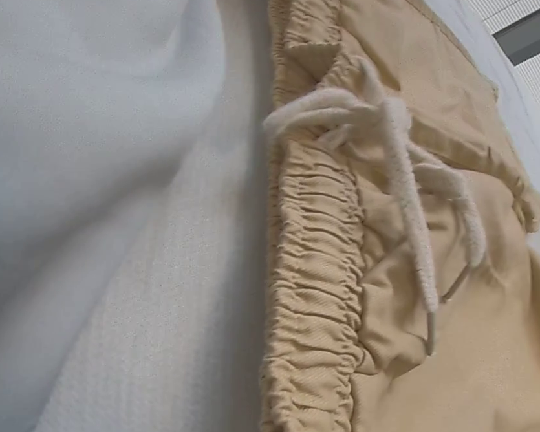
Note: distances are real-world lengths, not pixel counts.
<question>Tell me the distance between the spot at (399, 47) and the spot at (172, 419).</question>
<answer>about 10.5 inches</answer>
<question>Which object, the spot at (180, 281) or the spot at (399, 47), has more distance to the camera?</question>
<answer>the spot at (399, 47)</answer>
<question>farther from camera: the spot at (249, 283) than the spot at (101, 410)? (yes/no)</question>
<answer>yes</answer>
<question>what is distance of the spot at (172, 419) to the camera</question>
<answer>about 3.2 inches</answer>
